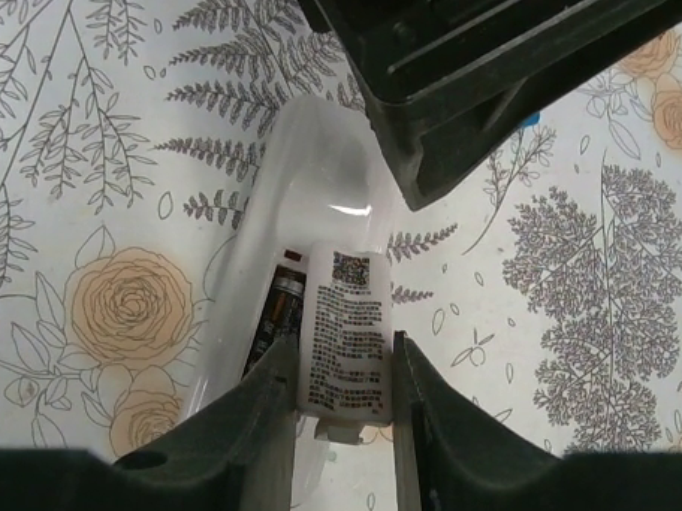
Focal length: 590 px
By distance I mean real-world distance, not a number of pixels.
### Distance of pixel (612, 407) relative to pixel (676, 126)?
About 126 millimetres.

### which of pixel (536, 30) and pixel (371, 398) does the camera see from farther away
Pixel (371, 398).

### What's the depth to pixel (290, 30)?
About 217 millimetres.

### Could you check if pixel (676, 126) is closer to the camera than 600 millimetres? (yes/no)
Yes.

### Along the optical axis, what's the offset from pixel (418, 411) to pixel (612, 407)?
About 138 millimetres.

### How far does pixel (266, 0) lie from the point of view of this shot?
About 216 millimetres.

